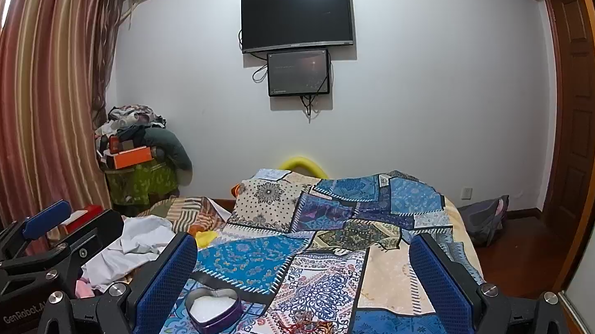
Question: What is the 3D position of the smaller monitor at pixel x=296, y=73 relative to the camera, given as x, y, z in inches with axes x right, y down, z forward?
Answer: (-1.0, -22.7, 60.6)

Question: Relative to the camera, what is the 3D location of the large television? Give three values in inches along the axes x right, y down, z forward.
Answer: (3.0, -37.5, 56.4)

